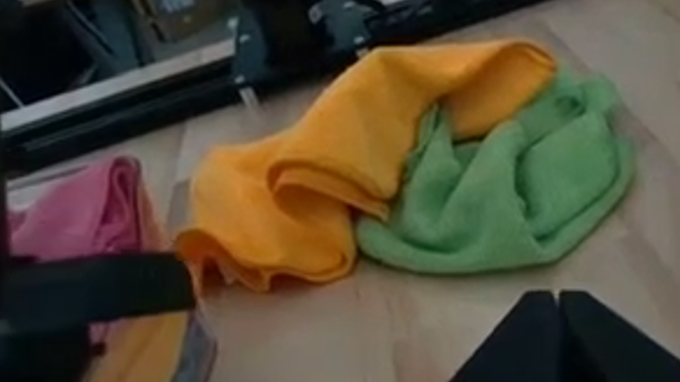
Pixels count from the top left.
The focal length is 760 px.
By my estimate, the spot at pixel (57, 119) is 78.6 cm from the camera.
The range from the camera to the spot at pixel (301, 378) is 38.2 cm.
The depth of the spot at pixel (259, 345) is 41.5 cm.
The spot at pixel (445, 262) lies at roughly 39.9 cm from the camera.
Relative to the camera, the spot at pixel (124, 338) sits at a depth of 34.0 cm.
The 3D distance between the spot at pixel (57, 119) and the spot at pixel (445, 262) comes to 51.2 cm.
From where the picture was taken, the spot at pixel (343, 203) is about 44.3 cm away.
Along the camera's viewing axis, the spot at pixel (555, 236) is 38.6 cm out.
